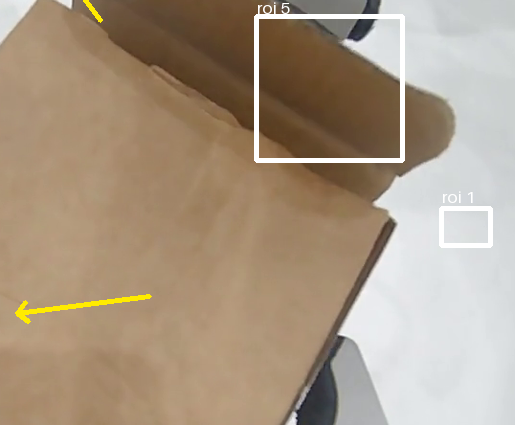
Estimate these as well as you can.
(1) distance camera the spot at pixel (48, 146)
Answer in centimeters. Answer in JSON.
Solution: {"value_cm": 9.2}
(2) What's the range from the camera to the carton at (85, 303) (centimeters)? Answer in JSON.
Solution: {"value_cm": 8.1}
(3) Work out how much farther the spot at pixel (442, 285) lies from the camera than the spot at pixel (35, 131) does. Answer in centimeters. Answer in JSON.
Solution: {"value_cm": 15.6}
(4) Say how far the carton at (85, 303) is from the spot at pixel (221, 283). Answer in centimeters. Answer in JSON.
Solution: {"value_cm": 2.8}
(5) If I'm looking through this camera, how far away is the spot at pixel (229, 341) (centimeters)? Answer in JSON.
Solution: {"value_cm": 8.9}
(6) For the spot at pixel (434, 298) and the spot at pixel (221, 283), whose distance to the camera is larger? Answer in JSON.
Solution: {"value": "spot at pixel (434, 298)"}
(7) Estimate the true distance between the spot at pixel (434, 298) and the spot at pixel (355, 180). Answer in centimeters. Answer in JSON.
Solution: {"value_cm": 15.0}
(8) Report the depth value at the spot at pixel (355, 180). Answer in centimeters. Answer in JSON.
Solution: {"value_cm": 11.1}
